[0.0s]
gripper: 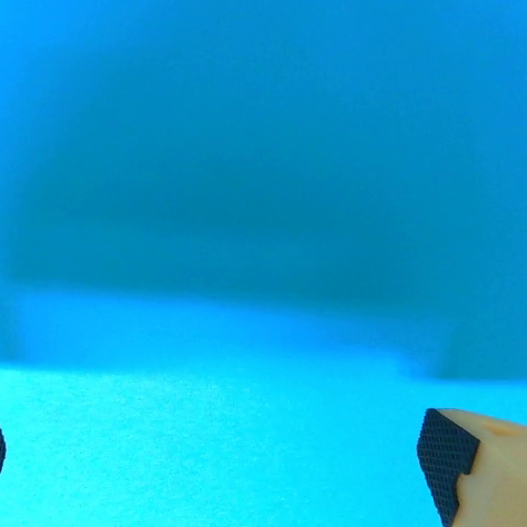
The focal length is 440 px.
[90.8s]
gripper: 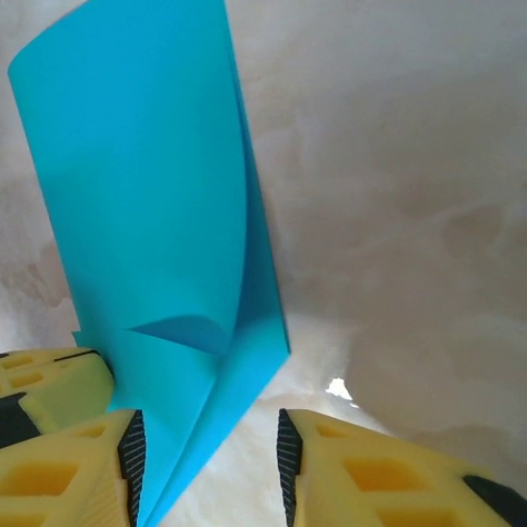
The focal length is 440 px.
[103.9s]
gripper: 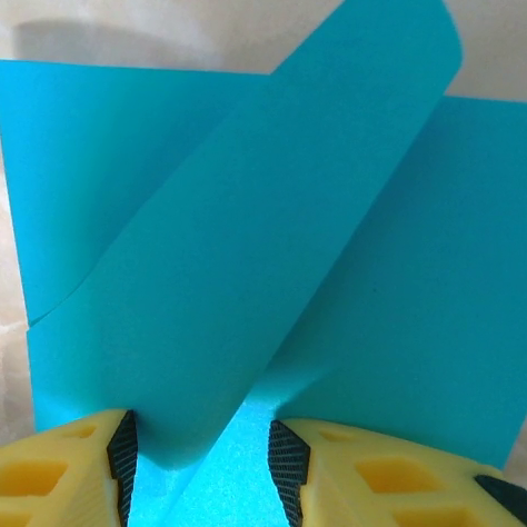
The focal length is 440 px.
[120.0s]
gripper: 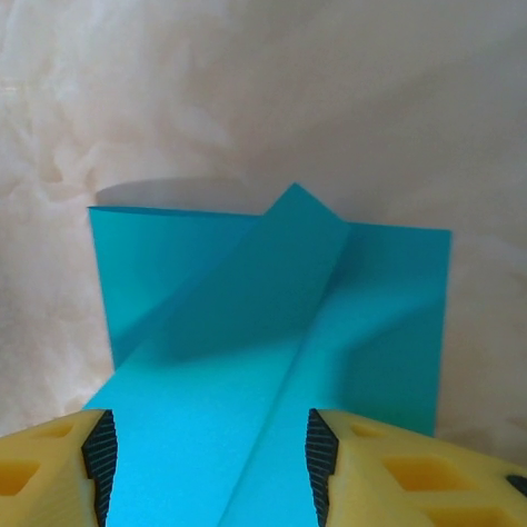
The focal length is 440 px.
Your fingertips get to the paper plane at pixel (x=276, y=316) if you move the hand 0.014 metres to the right, 0.019 metres up and 0.014 metres forward.
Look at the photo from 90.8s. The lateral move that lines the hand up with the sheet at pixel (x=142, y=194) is 0.020 metres to the left.
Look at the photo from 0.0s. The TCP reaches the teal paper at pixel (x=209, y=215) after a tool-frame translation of 0.000 metres to the left, 0.041 metres up and 0.022 metres forward.
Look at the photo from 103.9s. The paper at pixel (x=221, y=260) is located 0.039 metres from the end effector's fingertips.
